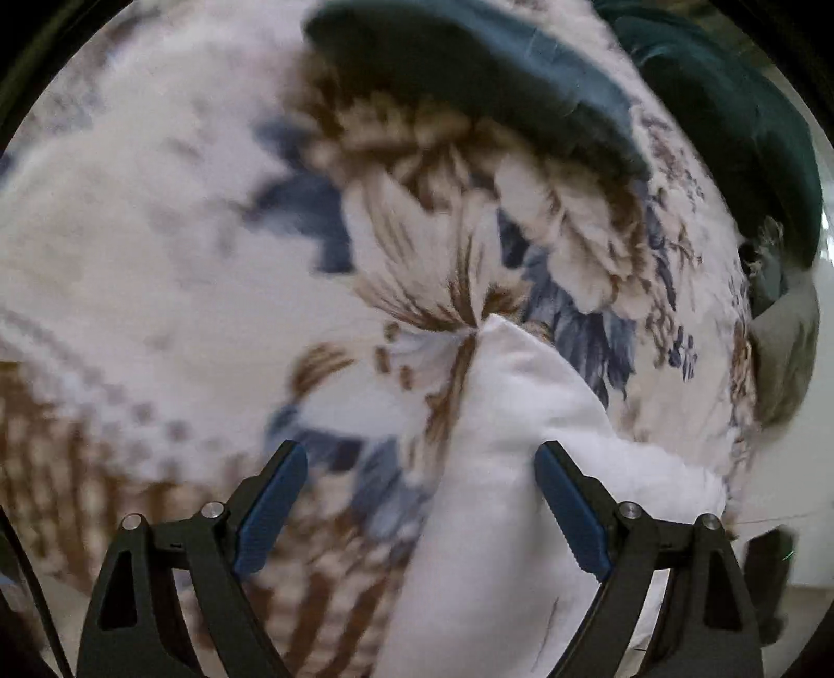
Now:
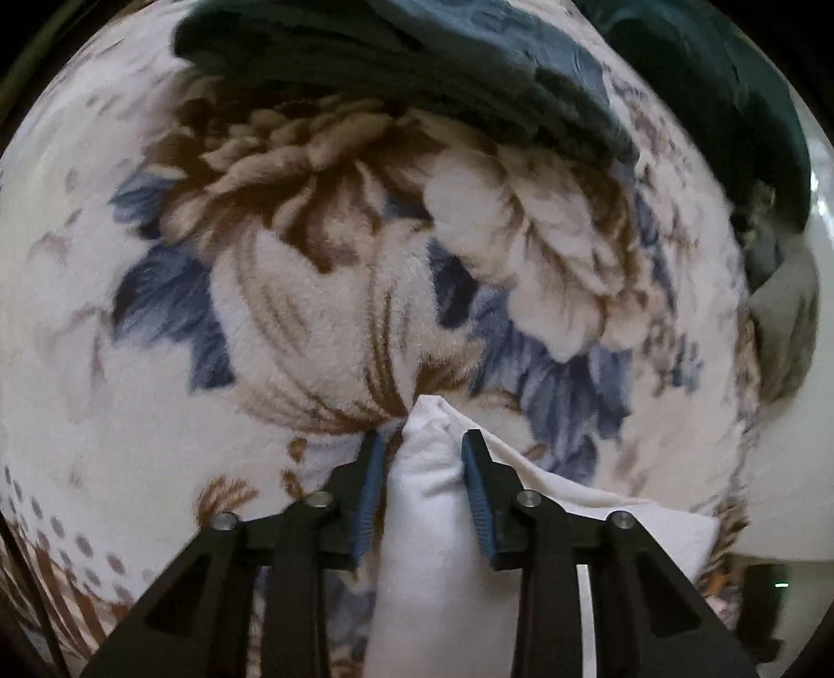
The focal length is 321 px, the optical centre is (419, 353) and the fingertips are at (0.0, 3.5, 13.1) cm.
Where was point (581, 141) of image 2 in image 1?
[607, 160]
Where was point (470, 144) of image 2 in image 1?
[525, 150]
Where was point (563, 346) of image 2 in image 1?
[584, 302]
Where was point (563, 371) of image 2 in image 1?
[584, 321]
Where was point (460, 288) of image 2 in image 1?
[517, 243]
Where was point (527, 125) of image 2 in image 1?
[567, 143]
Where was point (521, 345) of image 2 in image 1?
[555, 292]
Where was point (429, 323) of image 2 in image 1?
[496, 261]
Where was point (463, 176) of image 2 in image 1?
[521, 170]
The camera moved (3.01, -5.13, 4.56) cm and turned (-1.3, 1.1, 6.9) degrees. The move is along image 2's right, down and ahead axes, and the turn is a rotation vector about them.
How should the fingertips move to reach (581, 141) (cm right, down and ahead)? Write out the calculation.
Same point in image 1: (607, 160)
Lens distortion: too large to triangulate
Estimated depth ~ 15.6 cm
Right of the camera ~ 10.6 cm
Down from the camera ~ -13.9 cm
From the fingertips = (right, down, depth) - fingertips = (10.6, -13.9, 15.6) - (0.0, 3.5, 13.1) = (10.6, -17.4, 2.5) cm
Between the fingers? no
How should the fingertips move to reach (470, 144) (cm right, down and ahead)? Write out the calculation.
Same point in image 1: (525, 150)
Lens distortion: too large to triangulate
Estimated depth ~ 15.2 cm
Right of the camera ~ 2.9 cm
Down from the camera ~ -11.8 cm
From the fingertips = (right, down, depth) - fingertips = (2.9, -11.8, 15.2) - (0.0, 3.5, 13.1) = (2.9, -15.3, 2.1) cm
Between the fingers? no
